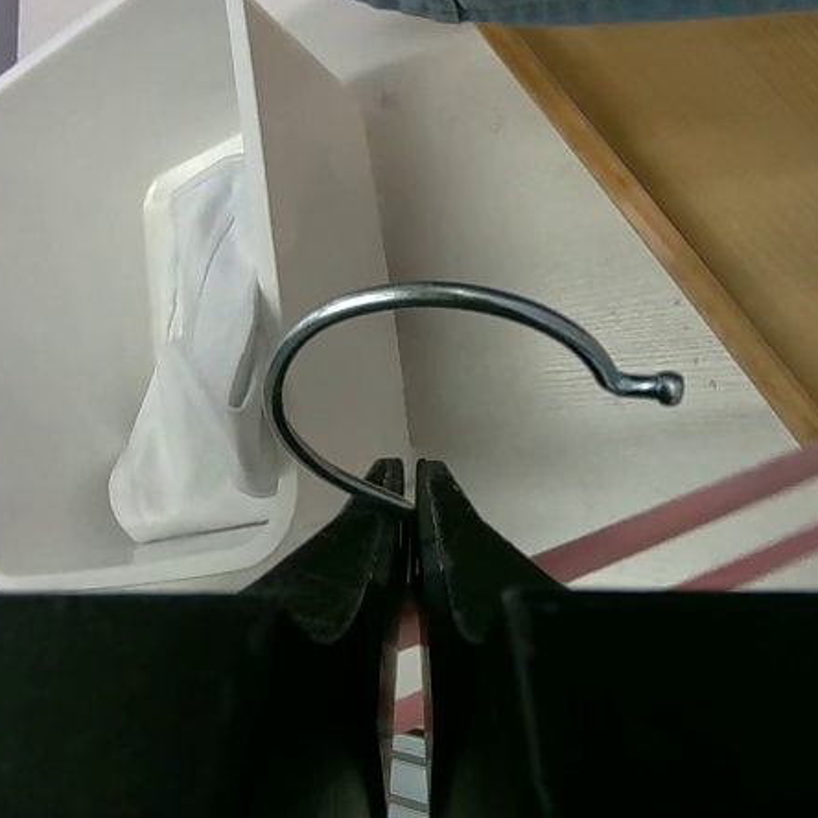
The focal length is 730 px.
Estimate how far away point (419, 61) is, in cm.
52.0
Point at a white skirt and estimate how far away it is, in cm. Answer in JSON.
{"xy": [207, 356], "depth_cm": 36.2}
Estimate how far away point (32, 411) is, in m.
0.51
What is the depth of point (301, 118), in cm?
41.5
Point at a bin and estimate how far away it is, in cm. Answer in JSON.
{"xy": [105, 155], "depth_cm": 57.1}
